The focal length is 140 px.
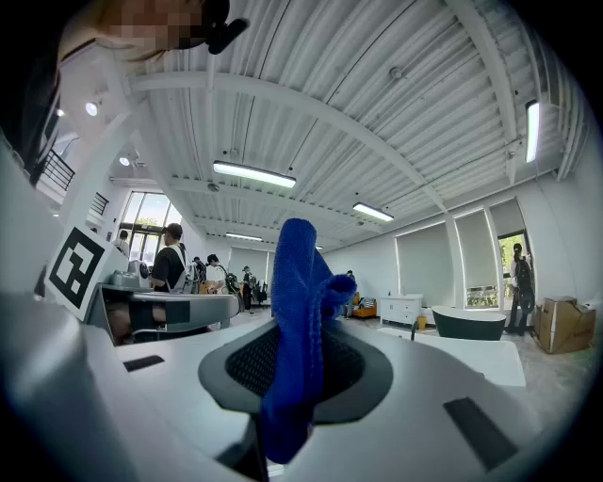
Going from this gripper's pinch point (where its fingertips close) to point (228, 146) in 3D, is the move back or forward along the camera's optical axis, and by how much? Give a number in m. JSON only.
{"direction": "forward", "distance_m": 1.552}

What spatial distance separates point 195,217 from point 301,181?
3379 mm

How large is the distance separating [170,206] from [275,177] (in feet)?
13.915

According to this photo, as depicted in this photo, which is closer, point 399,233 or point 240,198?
point 240,198

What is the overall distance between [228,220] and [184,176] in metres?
2.003

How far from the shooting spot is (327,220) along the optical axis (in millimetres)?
3928

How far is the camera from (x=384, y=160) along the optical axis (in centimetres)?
174.7

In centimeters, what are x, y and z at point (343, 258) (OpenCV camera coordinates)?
(177.8, 37.5, 549.6)

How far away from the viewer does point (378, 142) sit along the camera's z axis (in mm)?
1384

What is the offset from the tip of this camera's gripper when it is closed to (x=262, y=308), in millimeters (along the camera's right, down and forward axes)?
(-1313, 2130, 4860)

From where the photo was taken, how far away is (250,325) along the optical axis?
85 millimetres

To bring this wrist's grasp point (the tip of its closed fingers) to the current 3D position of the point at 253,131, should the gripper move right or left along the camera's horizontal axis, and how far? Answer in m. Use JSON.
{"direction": "left", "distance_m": 0.557}

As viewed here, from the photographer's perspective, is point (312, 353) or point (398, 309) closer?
point (312, 353)

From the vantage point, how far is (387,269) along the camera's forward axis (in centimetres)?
384.5

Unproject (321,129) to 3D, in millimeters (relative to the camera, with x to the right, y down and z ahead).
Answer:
(286, -1465, 1438)

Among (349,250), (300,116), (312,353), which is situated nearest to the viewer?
(312,353)

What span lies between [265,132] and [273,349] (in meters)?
2.135

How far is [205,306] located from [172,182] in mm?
3356

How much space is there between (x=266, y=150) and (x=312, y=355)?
7.529ft

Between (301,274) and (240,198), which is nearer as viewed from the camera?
(301,274)

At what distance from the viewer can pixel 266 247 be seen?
536.4cm

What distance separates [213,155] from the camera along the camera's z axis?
1.788 metres

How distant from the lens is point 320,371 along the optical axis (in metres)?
0.073

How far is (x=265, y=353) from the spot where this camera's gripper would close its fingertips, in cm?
3.6

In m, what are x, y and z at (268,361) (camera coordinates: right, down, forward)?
(-0.019, 0.071, 0.076)

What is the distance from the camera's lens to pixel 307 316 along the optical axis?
8.6cm

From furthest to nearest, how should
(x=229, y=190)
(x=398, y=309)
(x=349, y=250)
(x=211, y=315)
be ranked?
(x=349, y=250) → (x=398, y=309) → (x=229, y=190) → (x=211, y=315)
